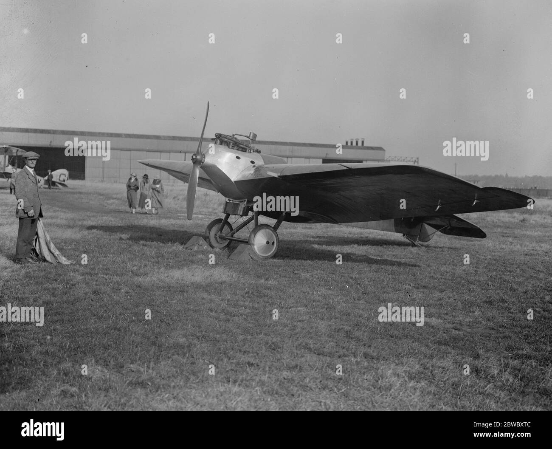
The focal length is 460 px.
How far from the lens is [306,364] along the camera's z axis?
4895 mm

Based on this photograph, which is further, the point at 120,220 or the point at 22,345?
the point at 120,220

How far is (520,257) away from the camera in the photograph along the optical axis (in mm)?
13914

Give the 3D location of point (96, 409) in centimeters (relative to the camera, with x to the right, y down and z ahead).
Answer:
(-148, 153, 380)

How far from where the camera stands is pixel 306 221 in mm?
12969

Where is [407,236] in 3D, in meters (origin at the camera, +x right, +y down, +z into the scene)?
(4.25, 0.40, 14.91)

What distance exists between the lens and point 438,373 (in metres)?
4.80

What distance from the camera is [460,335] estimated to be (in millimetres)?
6285

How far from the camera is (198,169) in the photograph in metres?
10.9

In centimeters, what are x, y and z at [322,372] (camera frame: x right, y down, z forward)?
(47, 151, 470)

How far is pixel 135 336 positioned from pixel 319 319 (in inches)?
103

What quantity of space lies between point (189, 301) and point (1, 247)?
686cm

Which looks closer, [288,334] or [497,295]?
[288,334]

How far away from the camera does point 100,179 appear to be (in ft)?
211

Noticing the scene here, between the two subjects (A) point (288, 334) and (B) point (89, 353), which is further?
(A) point (288, 334)

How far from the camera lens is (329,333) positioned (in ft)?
19.8

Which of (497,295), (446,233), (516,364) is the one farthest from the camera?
(446,233)

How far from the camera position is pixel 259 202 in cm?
1174

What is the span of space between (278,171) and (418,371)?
6685mm

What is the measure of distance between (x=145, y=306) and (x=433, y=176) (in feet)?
18.0

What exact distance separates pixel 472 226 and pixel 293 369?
10137mm

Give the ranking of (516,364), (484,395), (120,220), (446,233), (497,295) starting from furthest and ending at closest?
(120,220), (446,233), (497,295), (516,364), (484,395)
